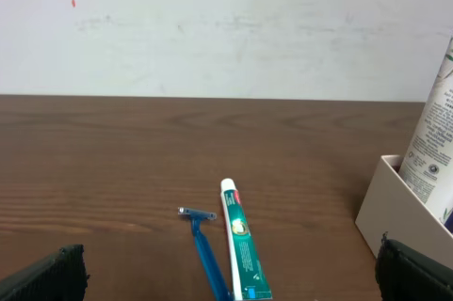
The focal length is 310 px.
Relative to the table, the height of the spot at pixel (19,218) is 0.0 inches.
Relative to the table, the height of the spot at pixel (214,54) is 3.4 inches.
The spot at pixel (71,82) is 1.0 inches above the table.
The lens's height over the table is 9.8 inches.
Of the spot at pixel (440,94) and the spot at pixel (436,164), the spot at pixel (440,94) is higher.
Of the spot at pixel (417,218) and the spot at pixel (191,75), the spot at pixel (191,75) is lower.
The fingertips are 6.6 inches off the table.
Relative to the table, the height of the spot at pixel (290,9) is 6.7 inches.
